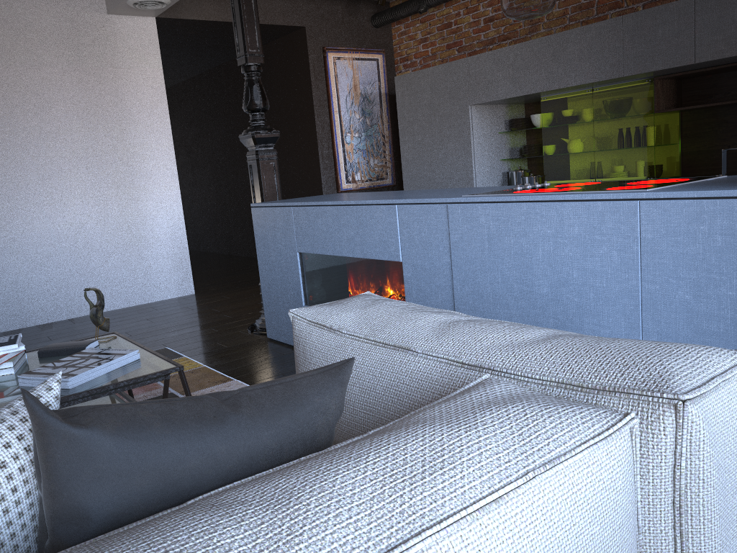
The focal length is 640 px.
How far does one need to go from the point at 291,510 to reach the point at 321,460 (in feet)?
0.37

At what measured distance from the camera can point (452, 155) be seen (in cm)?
560

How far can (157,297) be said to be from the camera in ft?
18.6

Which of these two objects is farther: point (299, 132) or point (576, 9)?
point (299, 132)

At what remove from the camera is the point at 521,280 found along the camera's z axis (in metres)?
2.25

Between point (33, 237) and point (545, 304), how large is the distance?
4335 millimetres

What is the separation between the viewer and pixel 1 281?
4916 millimetres

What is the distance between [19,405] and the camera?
0.77 meters

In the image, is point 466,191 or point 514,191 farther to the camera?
point 466,191

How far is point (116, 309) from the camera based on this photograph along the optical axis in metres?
5.43

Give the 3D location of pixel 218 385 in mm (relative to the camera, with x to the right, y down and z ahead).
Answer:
(-734, 513, 3120)

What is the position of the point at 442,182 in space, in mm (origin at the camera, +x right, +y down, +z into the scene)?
(671, -884, 5753)

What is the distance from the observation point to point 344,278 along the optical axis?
3180 millimetres

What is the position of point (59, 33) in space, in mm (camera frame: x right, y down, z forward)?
(-2429, -1942, 5016)

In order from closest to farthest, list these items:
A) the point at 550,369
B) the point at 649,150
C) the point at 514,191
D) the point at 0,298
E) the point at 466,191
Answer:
the point at 550,369 → the point at 514,191 → the point at 466,191 → the point at 649,150 → the point at 0,298

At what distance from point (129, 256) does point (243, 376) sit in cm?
273

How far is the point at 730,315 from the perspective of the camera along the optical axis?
170 cm

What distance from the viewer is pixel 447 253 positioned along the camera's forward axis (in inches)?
99.7

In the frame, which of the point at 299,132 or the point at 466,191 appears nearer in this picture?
the point at 466,191

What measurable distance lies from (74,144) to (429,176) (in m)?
3.03

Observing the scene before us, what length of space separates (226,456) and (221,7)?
5802 mm

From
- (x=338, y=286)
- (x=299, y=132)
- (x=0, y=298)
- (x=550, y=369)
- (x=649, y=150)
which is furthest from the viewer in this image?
(x=299, y=132)

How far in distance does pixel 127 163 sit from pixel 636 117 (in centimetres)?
405
